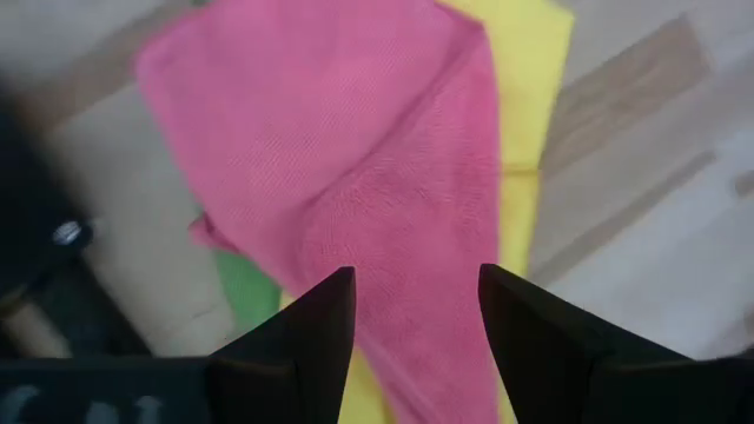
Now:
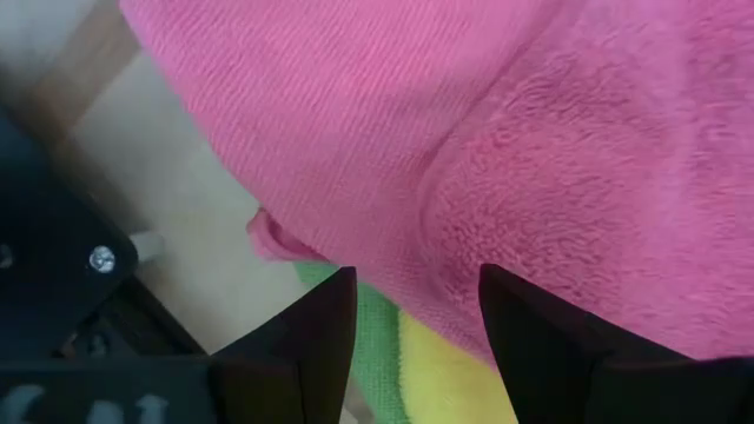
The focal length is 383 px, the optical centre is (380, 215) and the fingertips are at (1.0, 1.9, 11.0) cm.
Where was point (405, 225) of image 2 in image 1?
[292, 239]
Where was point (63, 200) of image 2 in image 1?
[42, 185]
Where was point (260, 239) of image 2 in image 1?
[200, 235]
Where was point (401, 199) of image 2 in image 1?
[290, 223]
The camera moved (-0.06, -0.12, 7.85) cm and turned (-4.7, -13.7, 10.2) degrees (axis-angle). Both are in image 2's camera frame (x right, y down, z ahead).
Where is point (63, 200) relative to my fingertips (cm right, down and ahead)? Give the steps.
Same point in image 1: (42, 185)
Lens distortion: small
Without the rotation = (42, 185) rotated by (4.7, 13.7, -10.2) degrees = (175, 204)
Shift in x = 175 - 63 = 112 px
Pixels from centre = 175 - 380 = -205 px
Depth = (focal length * move right - pixels from centre * move ahead) / shift = (383 * (-0.06) - (-205) * 7.85) / 112 = (-22.98 - (-1609.25)) / 112 = 1586.27 / 112 = 14.2 cm
Right of the camera ≈ -11.9 cm
Down from the camera ≈ -0.6 cm
From the fingertips = (right, down, depth) - fingertips = (-11.9, -0.6, 14.2) - (1.0, 1.9, 11.0) = (-12.9, -2.5, 3.2) cm
Between the fingers? no
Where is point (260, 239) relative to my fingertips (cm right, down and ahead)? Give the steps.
Same point in image 1: (200, 235)
Lens distortion: small
Without the rotation = (200, 235) rotated by (4.7, 13.7, -10.2) degrees = (305, 225)
Shift in x = 305 - 260 = 45 px
Pixels from centre = 305 - 380 = -75 px
Depth = (focal length * move right - pixels from centre * move ahead) / shift = (383 * (-0.06) - (-75) * 7.85) / 45 = (-22.98 - (-588.75)) / 45 = 565.77 / 45 = 12.6 cm
Right of the camera = (x - centre x) * depth / focal length = (260 - 380) * 12.6 / 383 = -3.9 cm
Down from the camera = (y - centre y) * depth / focal length = (239 - 215) * 12.6 / 383 = 0.8 cm
From the fingertips = (right, down, depth) - fingertips = (-3.9, 0.8, 12.6) - (1.0, 1.9, 11.0) = (-4.9, -1.1, 1.6) cm
Between the fingers? no
